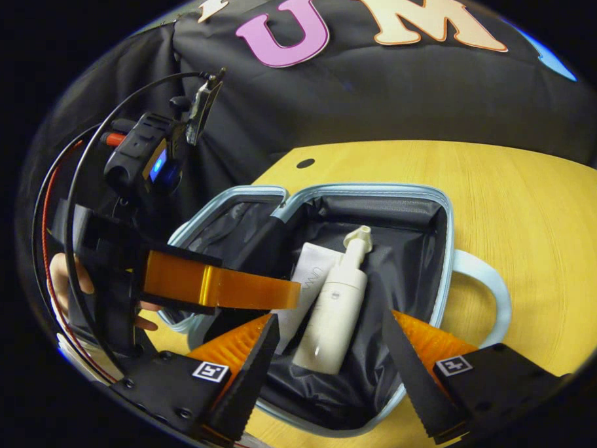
Q: How far from the tube at pixel [309, 282] is the pump bottle at pixel [332, 315]?
A. 3cm
B. 4cm
C. 6cm
D. 9cm
A: C
Q: Please tell me whether the tube at pixel [309, 282] or the spot at pixel [362, 342] is farther from the camera.
A. the spot at pixel [362, 342]
B. the tube at pixel [309, 282]
A: B
Q: In this picture, how far from the camera is the pump bottle at pixel [332, 315]?
A. 19cm
B. 27cm
C. 57cm
D. 39cm
A: A
Q: Seen from the camera, which is farther off, the spot at pixel [209, 153] or the spot at pixel [463, 328]?
A. the spot at pixel [463, 328]
B. the spot at pixel [209, 153]
A: B
Q: 10cm — is the spot at pixel [372, 302] closer than that to the camera?
A. No
B. Yes
A: A
Q: Tell me the distance from the viewpoint to the spot at pixel [451, 314].
A. 16cm
B. 52cm
C. 35cm
D. 24cm
A: A
Q: How much distance separates the camera from the spot at pixel [309, 299]?
A. 10cm
B. 23cm
A: B
Q: What distance separates the spot at pixel [419, 238] from the camera?
A. 24cm
B. 96cm
C. 48cm
D. 12cm
A: A
